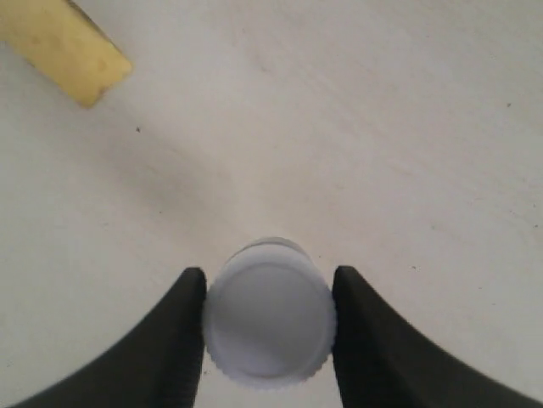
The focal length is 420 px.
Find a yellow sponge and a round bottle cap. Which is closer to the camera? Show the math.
Yellow sponge: pixel (49, 31), depth ~ 19.4 cm
Round bottle cap: pixel (270, 310), depth ~ 10.3 cm
Depths: 10.3 < 19.4
Closer to the camera: round bottle cap
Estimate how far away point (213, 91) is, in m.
0.21
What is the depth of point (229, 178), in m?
0.21
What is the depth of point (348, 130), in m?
0.21
